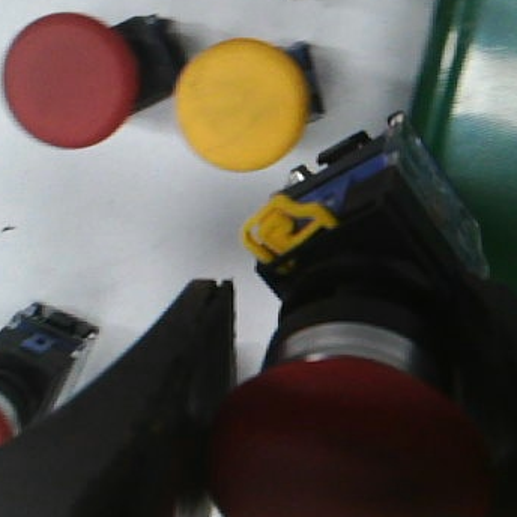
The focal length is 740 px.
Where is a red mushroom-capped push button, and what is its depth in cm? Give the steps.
Position in the image: (337, 456)
Endpoints: (211, 456), (487, 456)
Size in pixels = 487 - 211 = 276 px
Actual size ~ 3.7 cm
Distance from the camera = focal length * actual size / size in pixels = 740 * 3.7 / 276 = 9.9 cm
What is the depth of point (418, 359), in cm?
10.6
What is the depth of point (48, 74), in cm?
20.8
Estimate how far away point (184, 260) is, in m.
0.295
